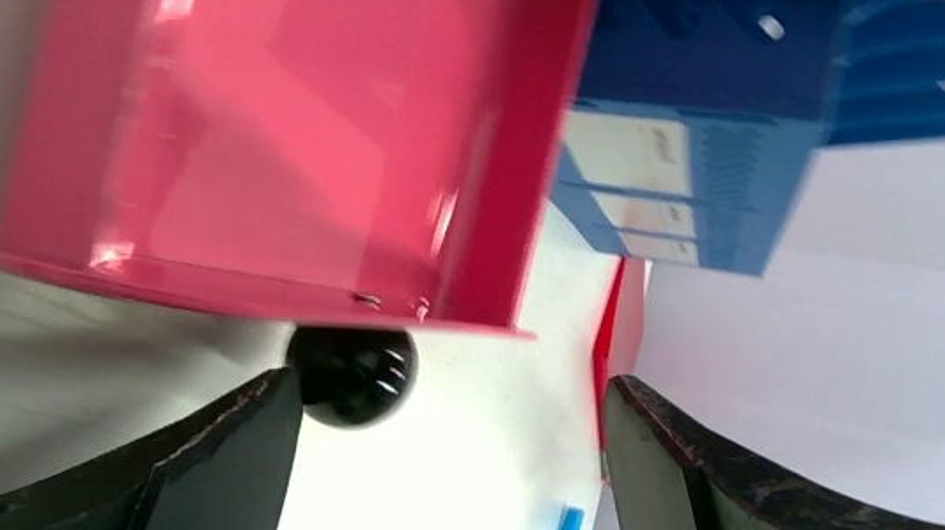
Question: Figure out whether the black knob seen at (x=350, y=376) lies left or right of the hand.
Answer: left

